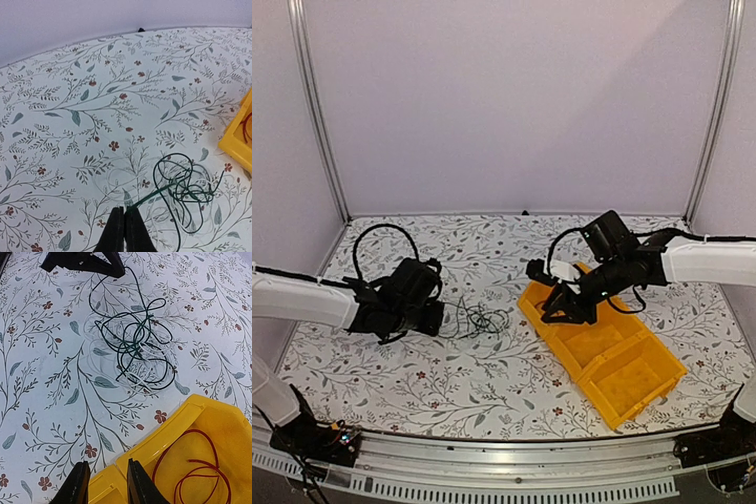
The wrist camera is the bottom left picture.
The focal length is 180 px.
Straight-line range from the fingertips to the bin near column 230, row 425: 5.5 inches.
